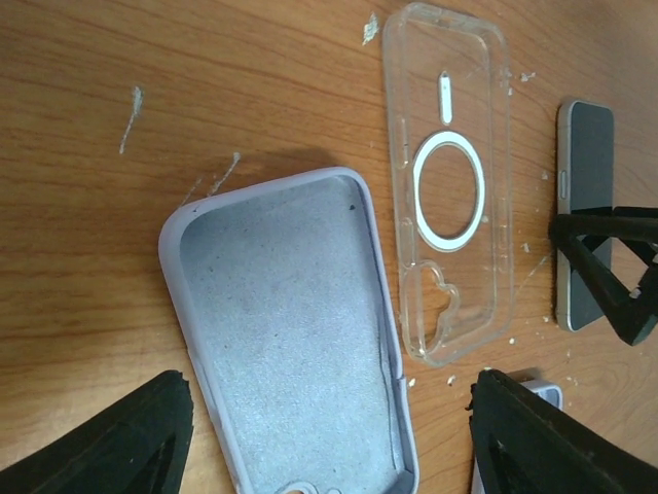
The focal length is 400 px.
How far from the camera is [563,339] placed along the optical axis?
0.277 m

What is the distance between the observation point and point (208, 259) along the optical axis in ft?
0.398

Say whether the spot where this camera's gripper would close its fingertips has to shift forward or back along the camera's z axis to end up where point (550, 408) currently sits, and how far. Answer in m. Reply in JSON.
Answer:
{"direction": "back", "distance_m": 0.024}

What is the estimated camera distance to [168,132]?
4.54 inches

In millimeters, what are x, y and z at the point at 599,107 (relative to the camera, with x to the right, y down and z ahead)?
(183, -94, 265)

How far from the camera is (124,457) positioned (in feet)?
0.218

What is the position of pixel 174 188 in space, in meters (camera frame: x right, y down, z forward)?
(-0.044, -0.017, 0.118)

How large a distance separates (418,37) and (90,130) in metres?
0.135

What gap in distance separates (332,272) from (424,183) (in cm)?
6.4

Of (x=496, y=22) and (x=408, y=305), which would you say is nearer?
(x=408, y=305)

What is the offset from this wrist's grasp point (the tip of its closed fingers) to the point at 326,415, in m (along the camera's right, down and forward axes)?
(-0.001, 0.030, 0.061)

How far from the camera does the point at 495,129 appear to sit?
0.208 metres

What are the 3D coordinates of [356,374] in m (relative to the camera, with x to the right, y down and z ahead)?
(0.012, 0.050, 0.161)

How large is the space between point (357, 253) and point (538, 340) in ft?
0.554

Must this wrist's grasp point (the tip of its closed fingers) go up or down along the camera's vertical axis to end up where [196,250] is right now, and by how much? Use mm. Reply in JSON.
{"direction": "up", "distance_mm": 34}

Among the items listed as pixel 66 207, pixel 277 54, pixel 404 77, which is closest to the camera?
pixel 66 207

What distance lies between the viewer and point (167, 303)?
0.391 ft

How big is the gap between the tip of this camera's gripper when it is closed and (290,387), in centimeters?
5.3

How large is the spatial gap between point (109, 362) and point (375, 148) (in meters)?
0.119

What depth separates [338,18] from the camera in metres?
0.146

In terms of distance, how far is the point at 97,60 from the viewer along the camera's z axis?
0.340 ft

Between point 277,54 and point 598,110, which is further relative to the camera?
point 598,110

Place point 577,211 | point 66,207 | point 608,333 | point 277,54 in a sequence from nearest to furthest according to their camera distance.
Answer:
point 66,207
point 277,54
point 577,211
point 608,333

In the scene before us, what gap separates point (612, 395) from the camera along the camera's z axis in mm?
340

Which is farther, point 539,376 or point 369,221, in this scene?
point 539,376

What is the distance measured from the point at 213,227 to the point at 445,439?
165mm

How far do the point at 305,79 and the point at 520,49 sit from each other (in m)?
0.145
